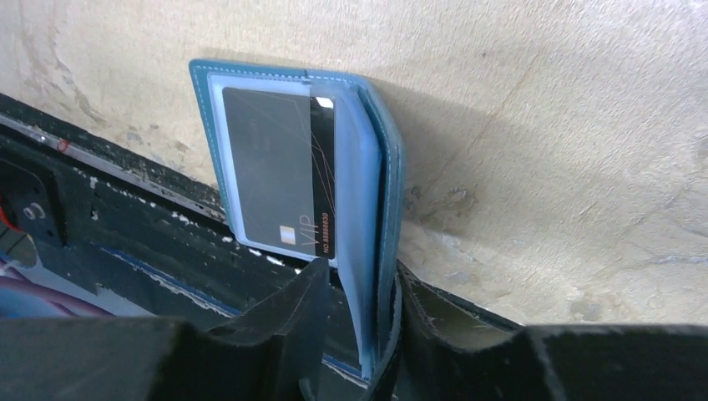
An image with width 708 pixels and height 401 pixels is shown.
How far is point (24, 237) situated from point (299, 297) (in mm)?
355

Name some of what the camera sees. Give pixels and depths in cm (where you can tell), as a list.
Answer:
- black card (271, 171): 17.6 cm
- upright leaf (361, 271)

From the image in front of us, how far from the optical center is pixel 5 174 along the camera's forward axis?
0.881ft

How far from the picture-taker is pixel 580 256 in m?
0.149

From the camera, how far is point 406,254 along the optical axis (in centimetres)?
18.2

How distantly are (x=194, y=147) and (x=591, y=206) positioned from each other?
0.195m

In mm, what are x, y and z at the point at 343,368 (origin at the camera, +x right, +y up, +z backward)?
(-11, -105, -232)

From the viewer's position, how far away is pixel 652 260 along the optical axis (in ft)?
0.457

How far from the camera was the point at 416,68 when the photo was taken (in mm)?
139

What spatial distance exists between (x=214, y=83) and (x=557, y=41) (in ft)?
0.453

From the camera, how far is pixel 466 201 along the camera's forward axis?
0.157 m

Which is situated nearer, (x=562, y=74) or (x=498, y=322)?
(x=562, y=74)

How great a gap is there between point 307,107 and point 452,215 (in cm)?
7.9

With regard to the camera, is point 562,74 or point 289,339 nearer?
point 289,339

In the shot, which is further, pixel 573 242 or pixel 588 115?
pixel 573 242

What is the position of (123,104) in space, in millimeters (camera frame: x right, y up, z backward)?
(-137, 58, -207)

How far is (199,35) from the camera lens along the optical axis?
0.549ft

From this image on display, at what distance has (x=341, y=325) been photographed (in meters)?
0.219
